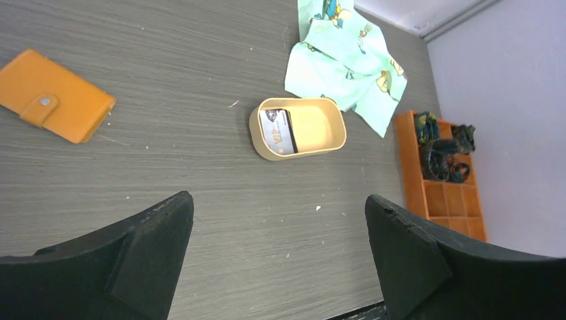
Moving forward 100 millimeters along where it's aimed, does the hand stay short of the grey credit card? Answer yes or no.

Yes.

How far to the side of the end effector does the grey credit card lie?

9 millimeters to the left.

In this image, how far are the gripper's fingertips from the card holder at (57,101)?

334 millimeters.

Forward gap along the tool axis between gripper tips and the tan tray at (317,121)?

348 millimeters.

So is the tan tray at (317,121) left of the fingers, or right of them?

Right.

